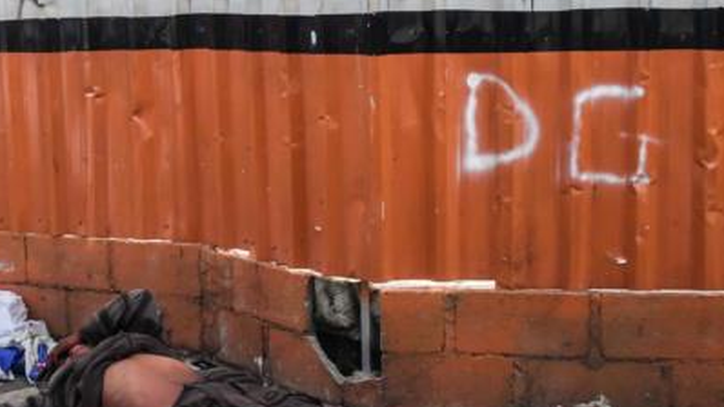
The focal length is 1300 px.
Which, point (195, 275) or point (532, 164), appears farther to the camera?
point (195, 275)

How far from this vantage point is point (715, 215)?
4632 millimetres

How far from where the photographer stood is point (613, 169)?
15.3 ft

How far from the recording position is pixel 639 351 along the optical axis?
4714mm

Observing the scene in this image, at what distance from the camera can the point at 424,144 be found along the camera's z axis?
4.75m

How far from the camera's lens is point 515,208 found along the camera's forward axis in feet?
15.5

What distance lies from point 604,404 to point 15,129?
3.04 m

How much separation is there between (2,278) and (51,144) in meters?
0.75

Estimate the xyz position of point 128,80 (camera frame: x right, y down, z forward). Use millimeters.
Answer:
(-1024, -540, 5647)

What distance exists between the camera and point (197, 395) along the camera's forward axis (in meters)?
4.38

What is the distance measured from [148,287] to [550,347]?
1877 mm

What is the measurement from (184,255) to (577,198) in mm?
1760

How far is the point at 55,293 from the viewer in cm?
602

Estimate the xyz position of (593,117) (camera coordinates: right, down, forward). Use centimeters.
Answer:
(80, -30, 464)

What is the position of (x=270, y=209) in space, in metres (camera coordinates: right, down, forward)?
(-0.37, 0.03, 5.16)

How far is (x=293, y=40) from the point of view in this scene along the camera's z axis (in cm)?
498

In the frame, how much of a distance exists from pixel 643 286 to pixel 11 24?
10.3 feet

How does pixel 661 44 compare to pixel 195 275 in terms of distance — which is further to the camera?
pixel 195 275

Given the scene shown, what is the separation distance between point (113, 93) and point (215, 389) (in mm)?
1807

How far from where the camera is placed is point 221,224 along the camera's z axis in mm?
5390
